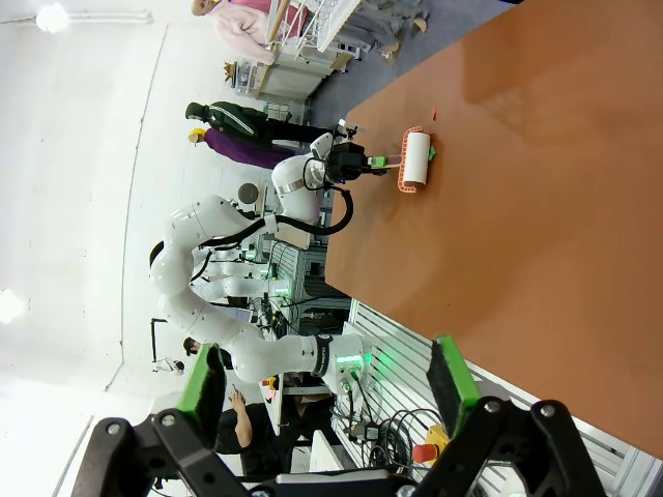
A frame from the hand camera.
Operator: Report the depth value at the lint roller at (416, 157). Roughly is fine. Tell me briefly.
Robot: Close to 73 cm.
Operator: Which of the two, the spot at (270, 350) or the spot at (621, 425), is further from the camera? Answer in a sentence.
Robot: That's the spot at (270, 350).
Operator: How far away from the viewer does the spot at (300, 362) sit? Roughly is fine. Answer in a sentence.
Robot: The camera is 110 cm from the spot at (300, 362).
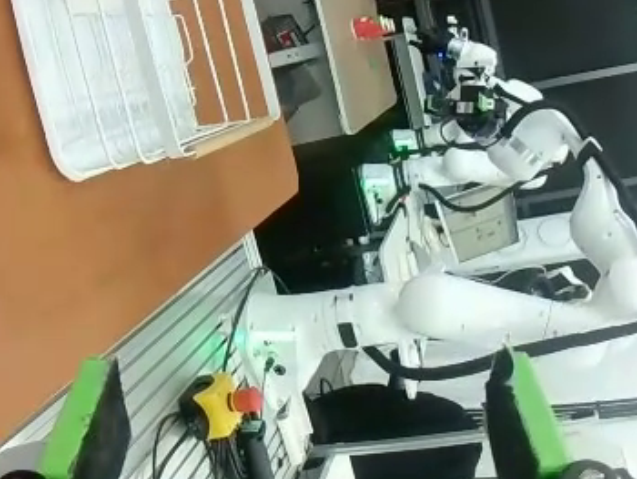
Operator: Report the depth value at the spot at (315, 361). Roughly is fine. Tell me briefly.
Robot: Close to 119 cm.
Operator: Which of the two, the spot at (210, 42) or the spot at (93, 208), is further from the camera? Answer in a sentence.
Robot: That's the spot at (210, 42).
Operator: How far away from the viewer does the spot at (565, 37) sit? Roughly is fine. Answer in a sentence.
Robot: The camera is 453 cm from the spot at (565, 37).
